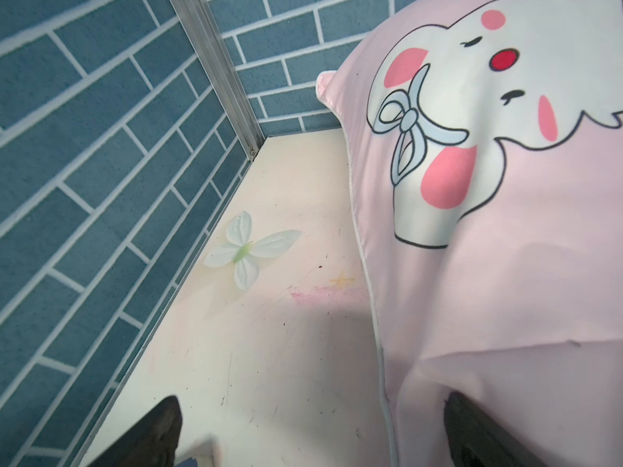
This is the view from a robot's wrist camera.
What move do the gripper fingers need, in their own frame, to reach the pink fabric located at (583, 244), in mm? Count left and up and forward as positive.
-89, 48, 16

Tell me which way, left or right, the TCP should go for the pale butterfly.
left

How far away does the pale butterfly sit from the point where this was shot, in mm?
326

